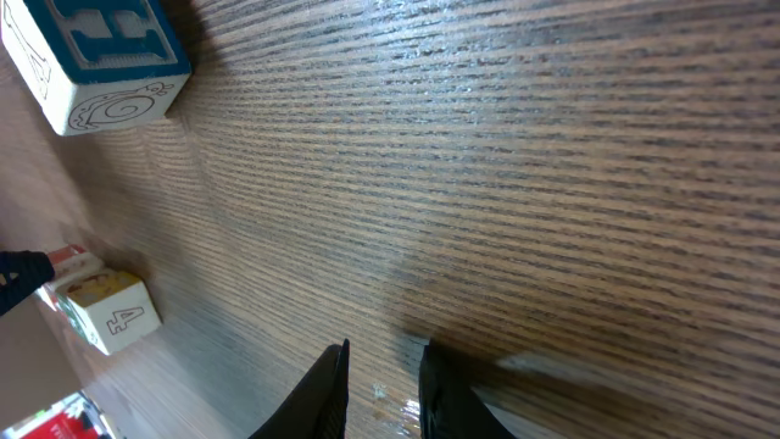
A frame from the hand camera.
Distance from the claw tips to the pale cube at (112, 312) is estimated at 17.9 cm.
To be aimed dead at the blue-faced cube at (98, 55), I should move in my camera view up.
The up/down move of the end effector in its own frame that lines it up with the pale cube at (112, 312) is 5.8 cm down.
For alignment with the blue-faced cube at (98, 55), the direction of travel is left.
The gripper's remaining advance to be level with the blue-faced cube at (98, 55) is 2.8 cm.
